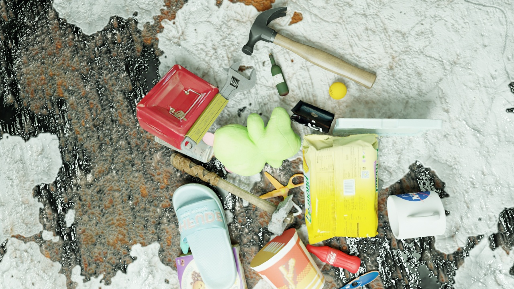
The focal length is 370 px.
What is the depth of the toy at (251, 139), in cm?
81.0
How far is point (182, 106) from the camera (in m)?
0.784
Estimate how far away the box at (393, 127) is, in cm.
77.3
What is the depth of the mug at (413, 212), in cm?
75.9
